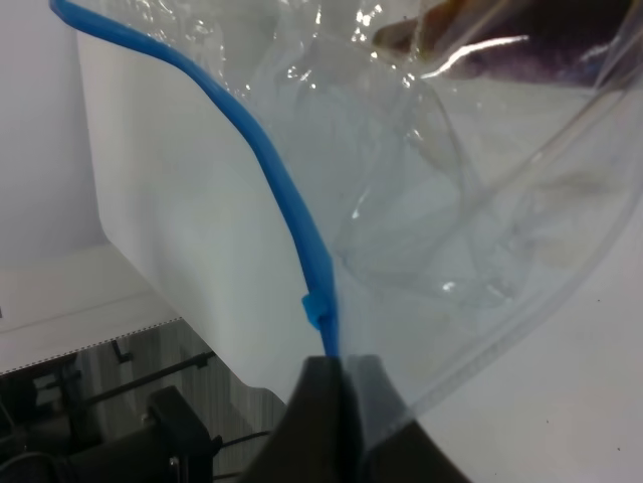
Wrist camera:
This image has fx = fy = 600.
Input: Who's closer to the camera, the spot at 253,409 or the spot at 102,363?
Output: spot at 253,409
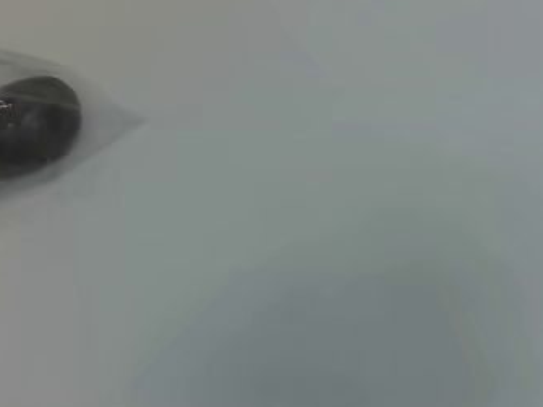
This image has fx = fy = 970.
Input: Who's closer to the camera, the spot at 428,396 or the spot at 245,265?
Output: spot at 428,396
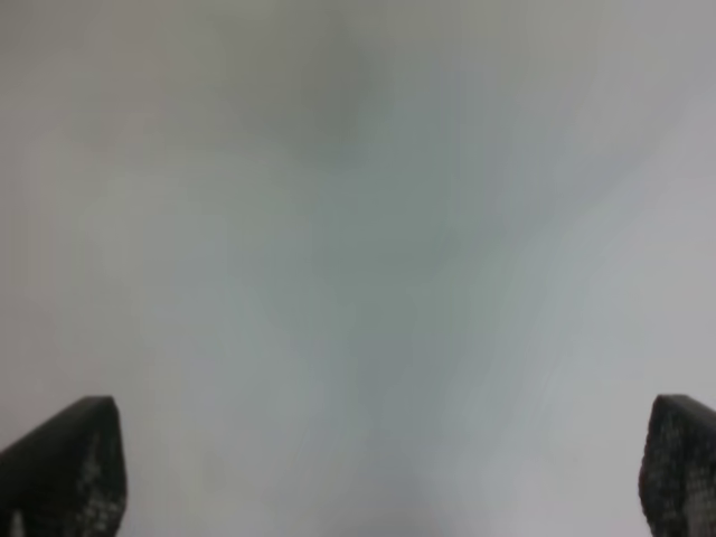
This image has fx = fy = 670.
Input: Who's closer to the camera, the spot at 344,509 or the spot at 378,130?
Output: spot at 378,130
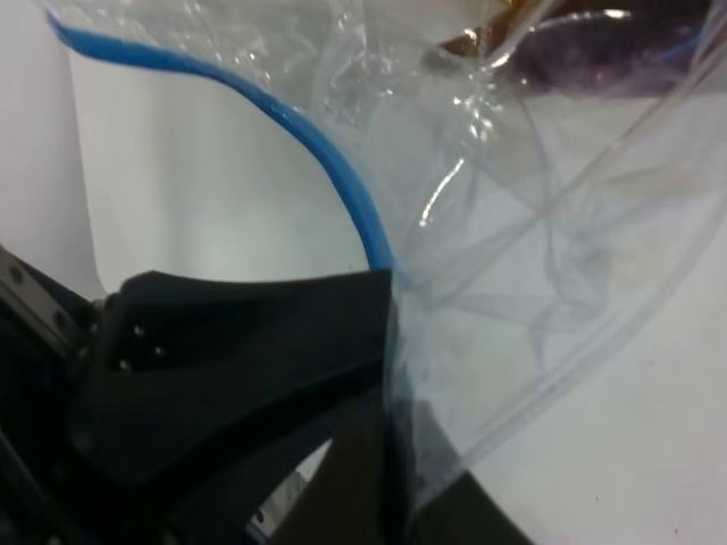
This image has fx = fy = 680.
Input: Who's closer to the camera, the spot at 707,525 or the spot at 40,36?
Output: spot at 707,525
